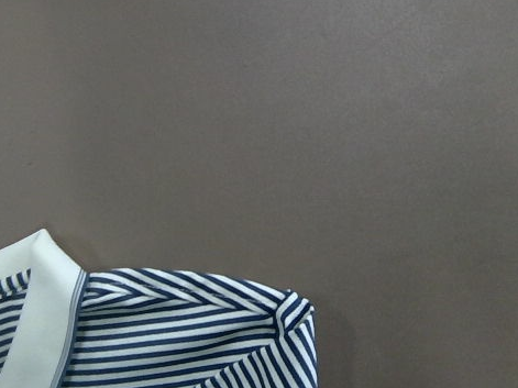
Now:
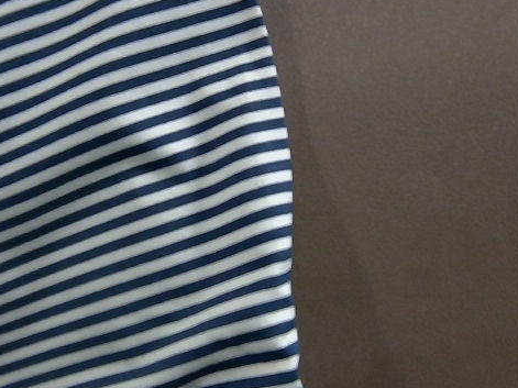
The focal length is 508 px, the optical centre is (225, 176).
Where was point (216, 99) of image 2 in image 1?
out of view
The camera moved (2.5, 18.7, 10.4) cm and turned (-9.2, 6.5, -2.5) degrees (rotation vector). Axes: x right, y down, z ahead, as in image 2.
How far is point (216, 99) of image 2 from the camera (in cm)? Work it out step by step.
Match in image 1: out of view, so can't triangulate
Depth by eye ≈ 15.3 cm
